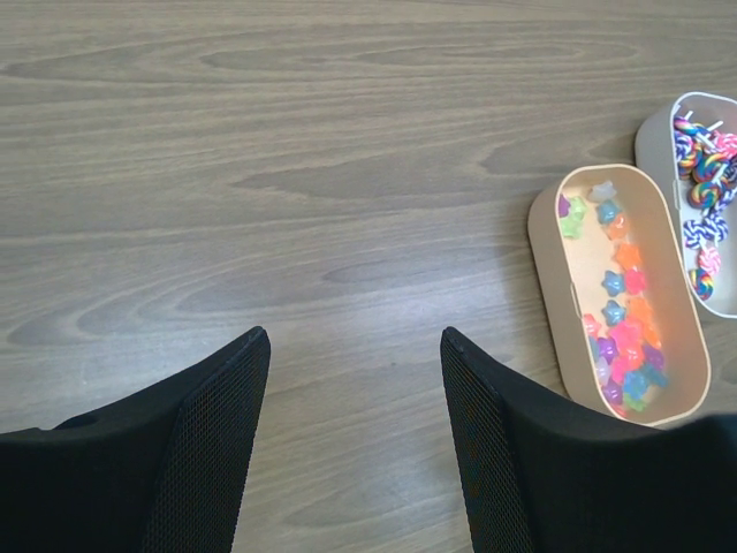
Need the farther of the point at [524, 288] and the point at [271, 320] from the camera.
The point at [524, 288] is more distant.
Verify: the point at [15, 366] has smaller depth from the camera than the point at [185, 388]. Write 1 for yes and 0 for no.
0
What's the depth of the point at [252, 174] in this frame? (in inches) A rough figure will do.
About 12 inches.
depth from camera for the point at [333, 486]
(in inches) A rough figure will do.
It's roughly 11 inches from the lens.
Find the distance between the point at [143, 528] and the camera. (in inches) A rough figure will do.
3 inches from the camera.
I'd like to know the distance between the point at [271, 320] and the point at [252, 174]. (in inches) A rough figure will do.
approx 4 inches
